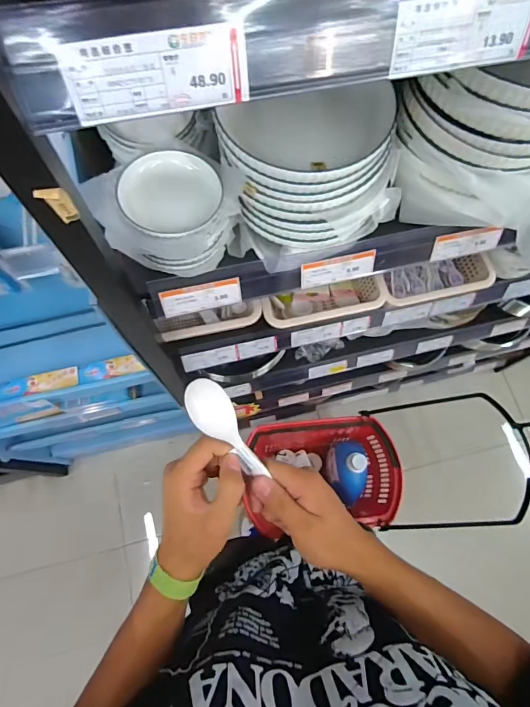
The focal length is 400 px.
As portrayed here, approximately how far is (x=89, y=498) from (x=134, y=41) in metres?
1.789

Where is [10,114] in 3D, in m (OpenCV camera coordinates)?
(-0.136, -0.127, 0.216)

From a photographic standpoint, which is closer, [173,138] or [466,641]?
[466,641]

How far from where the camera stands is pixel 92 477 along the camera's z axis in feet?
5.487

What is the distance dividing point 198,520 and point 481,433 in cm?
157.2

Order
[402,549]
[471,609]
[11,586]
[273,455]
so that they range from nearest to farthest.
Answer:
[471,609] < [273,455] < [11,586] < [402,549]

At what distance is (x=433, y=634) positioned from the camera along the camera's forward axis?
0.368 meters

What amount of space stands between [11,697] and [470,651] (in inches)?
83.26

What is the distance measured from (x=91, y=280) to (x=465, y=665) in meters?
0.480

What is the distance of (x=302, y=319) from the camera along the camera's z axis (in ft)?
2.170

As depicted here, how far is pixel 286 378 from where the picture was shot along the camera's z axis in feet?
3.445

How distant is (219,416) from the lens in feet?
1.121

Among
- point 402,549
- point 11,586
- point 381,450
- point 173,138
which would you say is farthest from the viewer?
point 402,549

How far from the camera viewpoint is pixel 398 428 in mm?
1870

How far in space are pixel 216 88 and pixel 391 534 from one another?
2124 mm

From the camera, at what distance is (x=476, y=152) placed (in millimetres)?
411

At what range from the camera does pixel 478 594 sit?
5.852 ft

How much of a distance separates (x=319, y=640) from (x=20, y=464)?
1.290 metres

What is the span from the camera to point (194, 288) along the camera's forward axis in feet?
1.578

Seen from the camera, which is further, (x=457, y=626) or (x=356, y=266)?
(x=356, y=266)

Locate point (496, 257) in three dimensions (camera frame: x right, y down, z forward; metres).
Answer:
(0.400, -0.166, 0.699)

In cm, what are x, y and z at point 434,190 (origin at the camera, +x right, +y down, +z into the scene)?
(19.6, -18.9, 46.9)

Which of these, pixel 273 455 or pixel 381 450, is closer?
pixel 381 450
